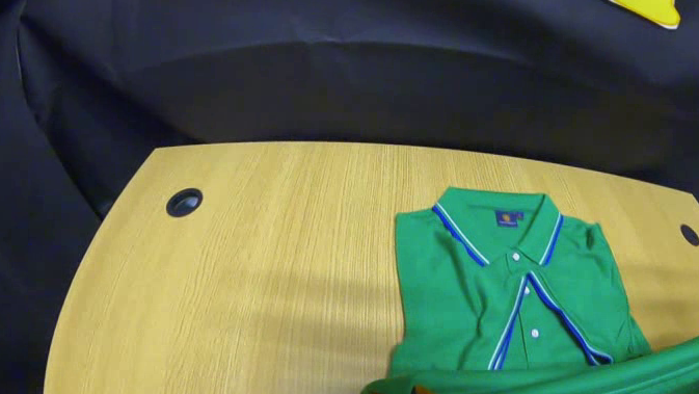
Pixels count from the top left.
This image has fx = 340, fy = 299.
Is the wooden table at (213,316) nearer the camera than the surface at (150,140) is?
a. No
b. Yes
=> b
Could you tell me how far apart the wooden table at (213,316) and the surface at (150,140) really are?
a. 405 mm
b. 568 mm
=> a
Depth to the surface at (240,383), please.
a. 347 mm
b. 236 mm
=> b
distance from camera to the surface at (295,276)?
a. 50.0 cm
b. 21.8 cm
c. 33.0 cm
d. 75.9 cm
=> c
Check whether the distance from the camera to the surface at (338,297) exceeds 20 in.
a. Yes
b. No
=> b
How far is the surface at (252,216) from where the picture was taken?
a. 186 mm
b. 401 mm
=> b
